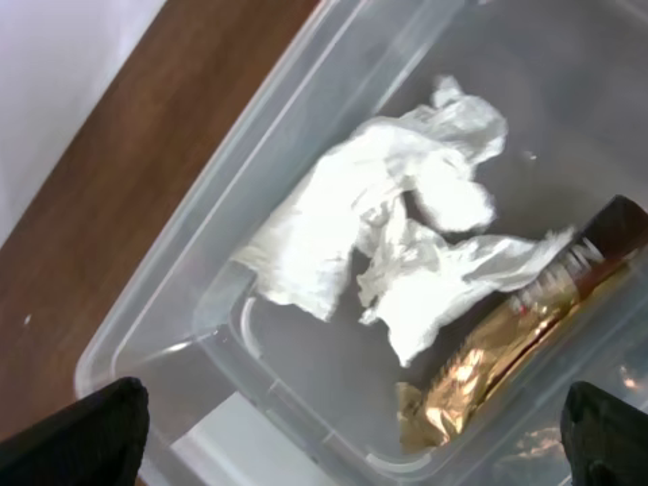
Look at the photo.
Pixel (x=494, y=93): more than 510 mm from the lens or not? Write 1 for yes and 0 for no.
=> 0
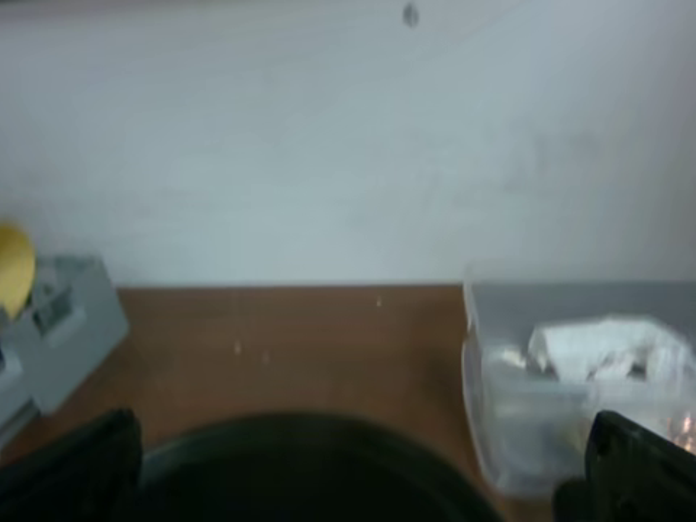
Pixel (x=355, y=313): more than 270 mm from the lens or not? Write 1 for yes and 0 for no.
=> 1
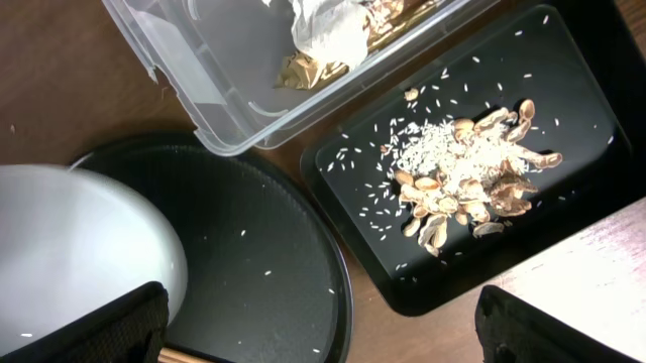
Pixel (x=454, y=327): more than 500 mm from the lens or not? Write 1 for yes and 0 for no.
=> 0
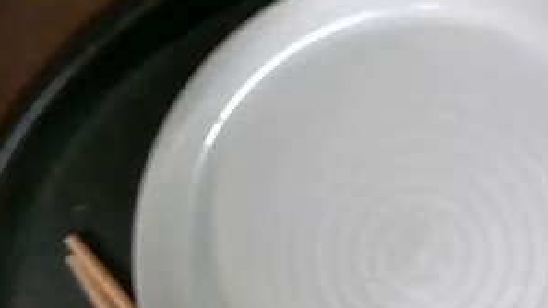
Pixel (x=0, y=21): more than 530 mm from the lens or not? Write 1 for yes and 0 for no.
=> 0
